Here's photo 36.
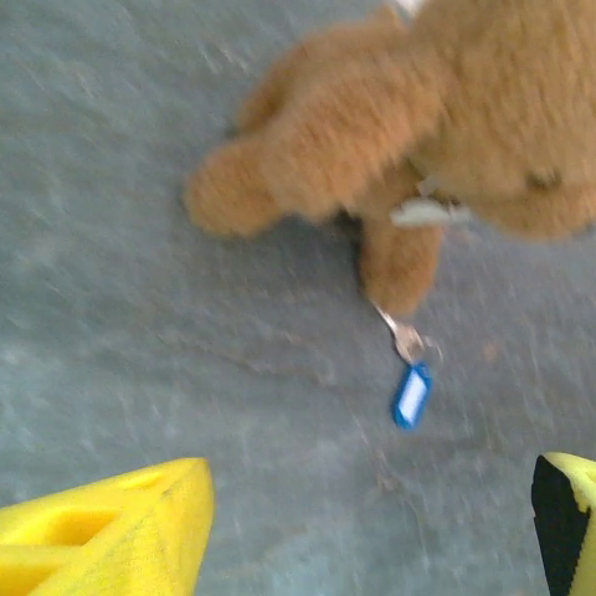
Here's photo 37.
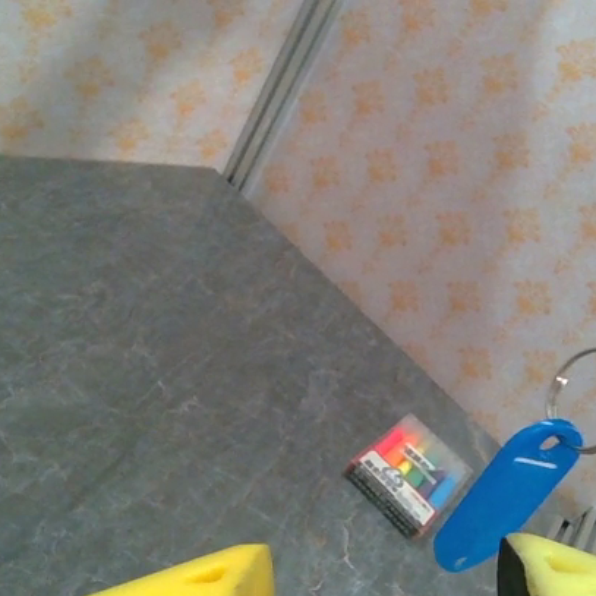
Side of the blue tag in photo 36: right.
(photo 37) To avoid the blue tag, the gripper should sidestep left.
